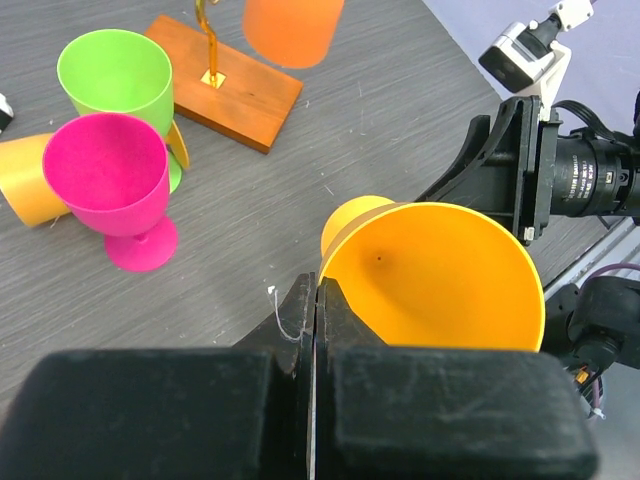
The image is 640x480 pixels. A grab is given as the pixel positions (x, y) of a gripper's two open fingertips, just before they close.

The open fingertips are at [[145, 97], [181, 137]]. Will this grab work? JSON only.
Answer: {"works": true}

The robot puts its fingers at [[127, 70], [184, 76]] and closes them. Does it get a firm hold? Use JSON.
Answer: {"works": false, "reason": "slips"}

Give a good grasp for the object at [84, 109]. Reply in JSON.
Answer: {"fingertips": [[63, 120], [171, 131]]}

